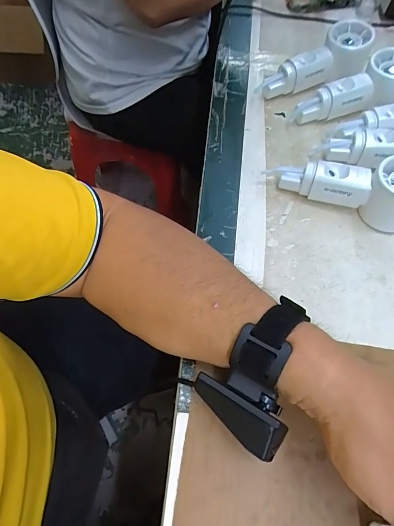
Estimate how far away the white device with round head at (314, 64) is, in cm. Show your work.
Opposite edges: (267, 99), (369, 24)
Real size ≈ 16.5 cm
Size in pixels = sqrt((369 - 267)^2 + (99 - 24)^2) = 127 px
Focal length ≈ 320 px
Distance from the camera = focal length * real size / size in pixels = 320 * 16.5 / 127 = 41.6 cm
